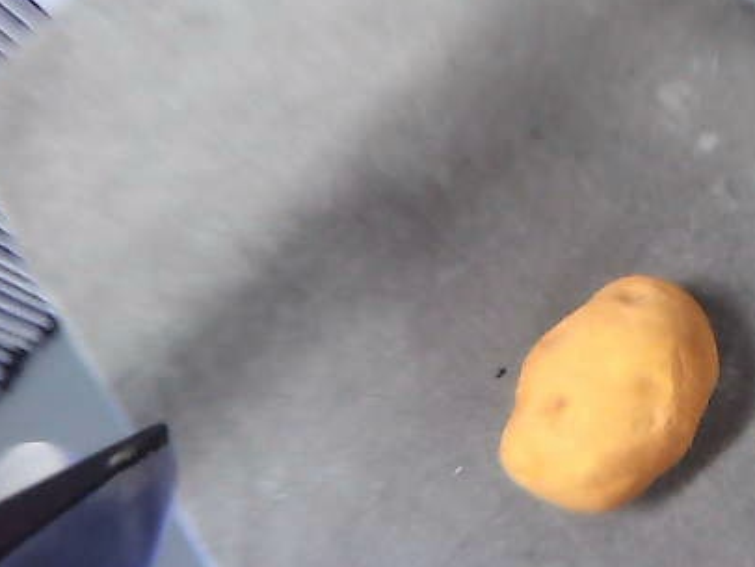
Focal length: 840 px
- Measure the width of the orange-brown potato from the image. (Unit: centimetres)
- 6.6 centimetres.
- What's the distance to the orange-brown potato from the camera position? (Unit: centimetres)
- 28.5 centimetres.
